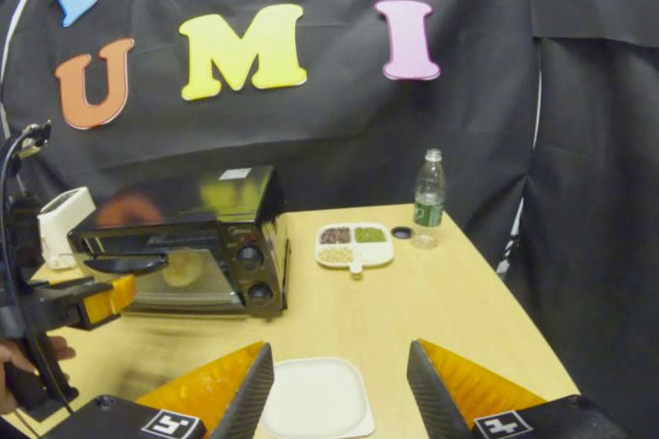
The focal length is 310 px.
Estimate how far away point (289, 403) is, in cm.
32.5
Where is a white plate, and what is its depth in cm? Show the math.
Location: (372, 252)
Endpoints: (315, 248), (393, 248)
Apparent span = 393 - 315 = 78 px
Real span ≈ 15.4 cm
Depth = focal length · real span / apparent span = 310 · 15.4 / 78 = 61.2 cm
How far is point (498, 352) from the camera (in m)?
0.366
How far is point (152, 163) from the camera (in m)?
0.755
